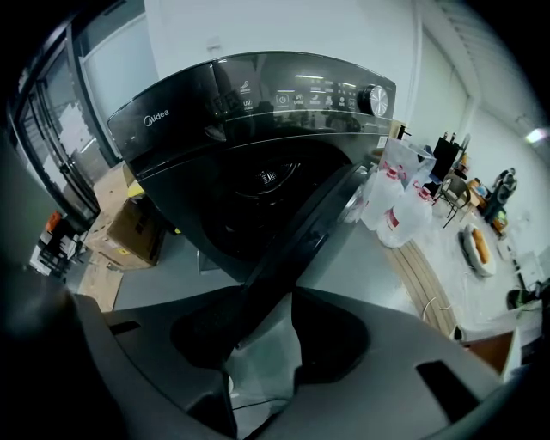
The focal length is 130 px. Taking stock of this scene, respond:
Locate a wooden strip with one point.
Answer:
[430, 288]

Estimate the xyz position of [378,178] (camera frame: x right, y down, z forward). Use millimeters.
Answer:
(698, -295, 687)

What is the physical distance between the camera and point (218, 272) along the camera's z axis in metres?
0.733

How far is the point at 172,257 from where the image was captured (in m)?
0.756

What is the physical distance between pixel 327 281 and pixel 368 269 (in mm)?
314

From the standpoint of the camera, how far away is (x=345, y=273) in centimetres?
70.0

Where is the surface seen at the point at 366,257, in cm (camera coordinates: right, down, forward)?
(64.0, 23.3, 75.5)

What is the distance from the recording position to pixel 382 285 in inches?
25.65

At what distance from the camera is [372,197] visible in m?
0.770

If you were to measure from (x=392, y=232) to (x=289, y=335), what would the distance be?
95.5cm

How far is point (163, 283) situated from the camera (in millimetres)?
659

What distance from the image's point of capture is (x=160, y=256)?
0.749m

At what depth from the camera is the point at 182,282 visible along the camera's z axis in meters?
0.674

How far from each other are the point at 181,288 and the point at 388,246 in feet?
4.846

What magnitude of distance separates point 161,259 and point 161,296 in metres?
0.261
